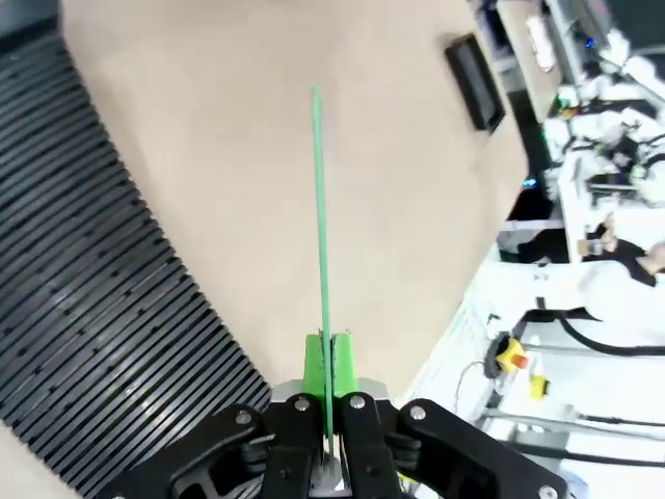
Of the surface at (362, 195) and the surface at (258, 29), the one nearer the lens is the surface at (258, 29).
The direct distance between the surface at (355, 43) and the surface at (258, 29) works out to 5.9 inches.
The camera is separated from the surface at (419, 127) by 19.9 inches.
